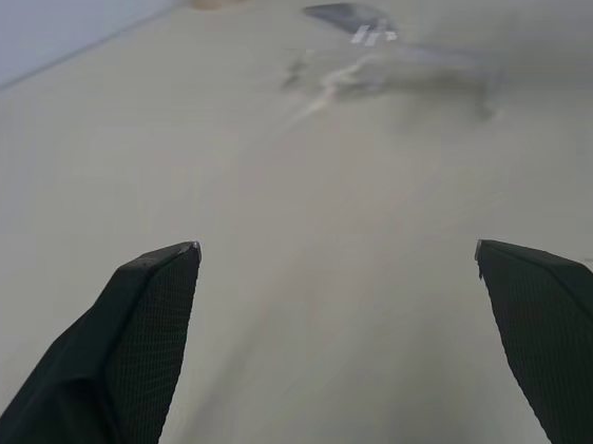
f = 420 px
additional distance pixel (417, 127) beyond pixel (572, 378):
24 cm.
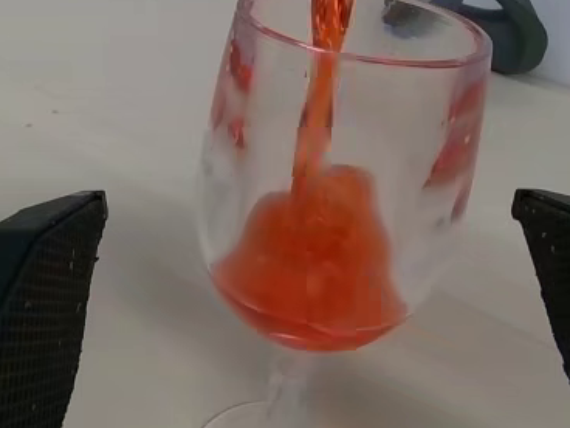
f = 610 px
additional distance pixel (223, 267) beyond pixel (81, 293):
9 cm.
